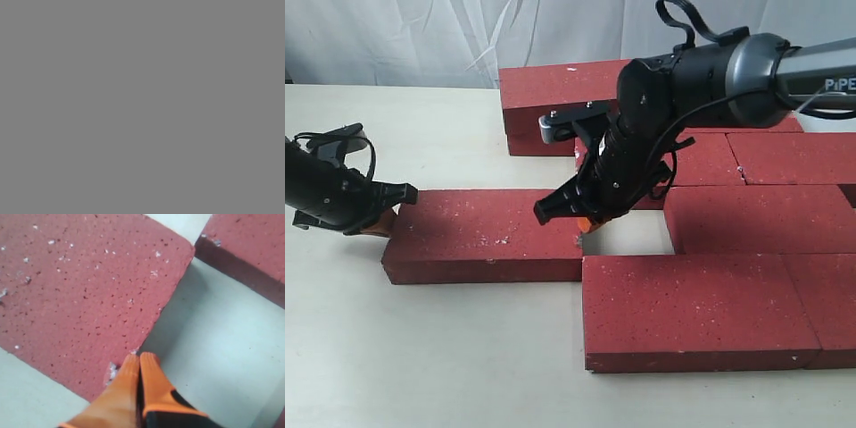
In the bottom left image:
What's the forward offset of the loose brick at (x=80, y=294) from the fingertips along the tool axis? 3 centimetres
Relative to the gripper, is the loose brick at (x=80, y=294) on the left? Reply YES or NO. YES
